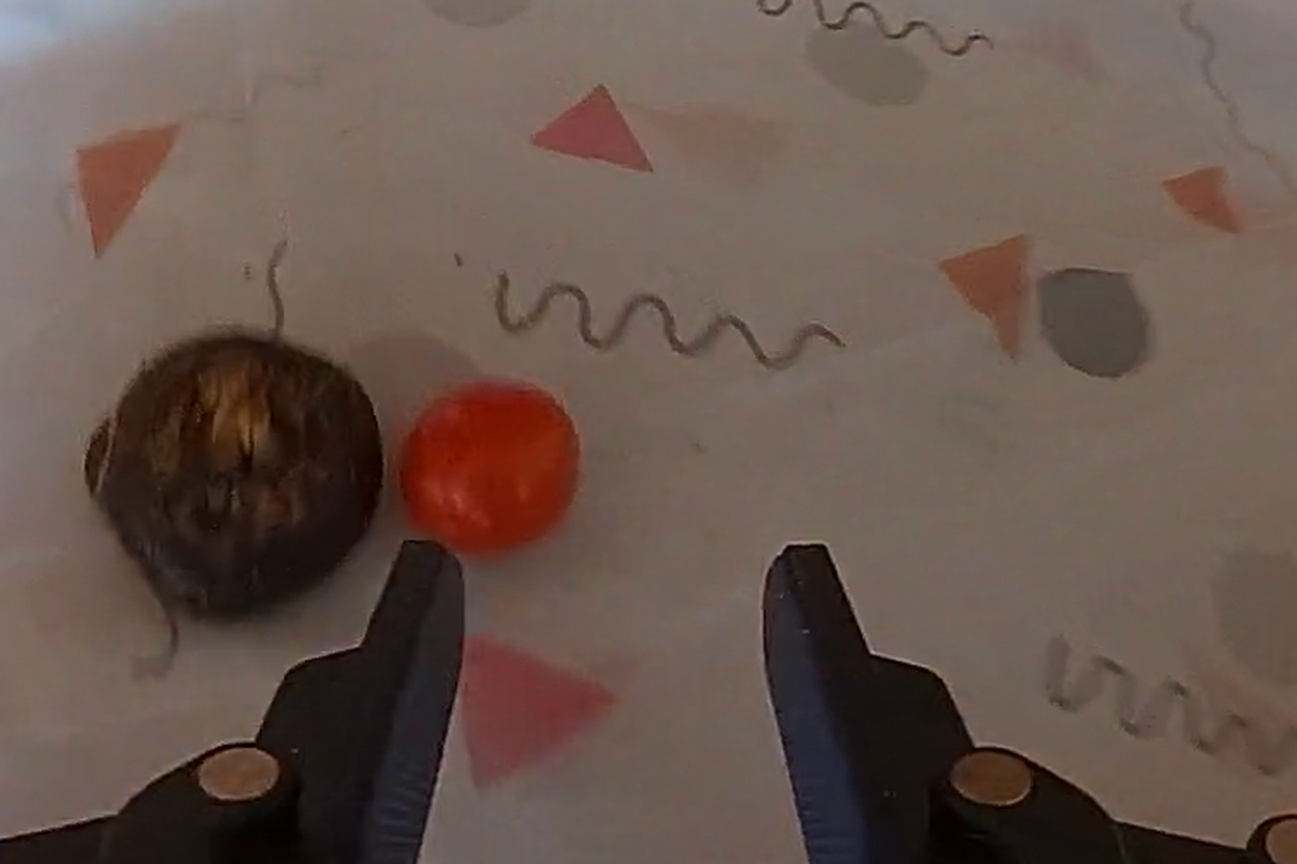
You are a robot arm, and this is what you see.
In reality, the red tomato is 2.8 cm wide.
